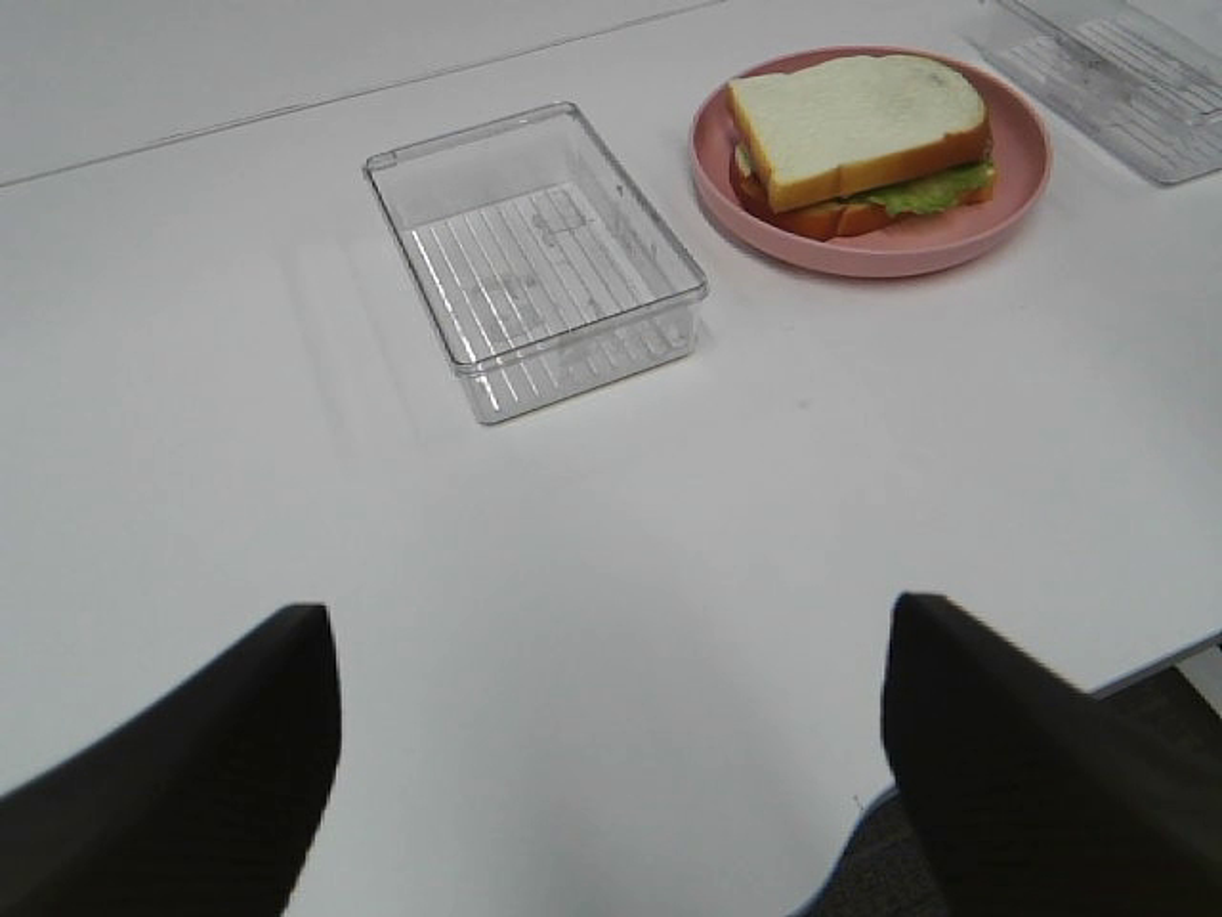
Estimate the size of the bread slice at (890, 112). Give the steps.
Actual size ≈ 13.3 cm
Endpoints: (748, 148), (974, 91)
Size in the image = √((974 - 748)² + (148 - 91)²) = 233 px
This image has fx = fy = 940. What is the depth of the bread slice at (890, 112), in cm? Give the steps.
Depth = focal length × actual size / size in the image = 940 × 13.3 / 233 = 53.7 cm
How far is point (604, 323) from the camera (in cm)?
45.0
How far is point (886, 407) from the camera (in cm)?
46.5
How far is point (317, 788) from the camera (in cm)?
11.2
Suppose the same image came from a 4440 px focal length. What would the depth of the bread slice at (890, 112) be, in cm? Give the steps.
Depth = focal length × actual size / size in the image = 4440 × 13.3 / 233 = 253.4 cm
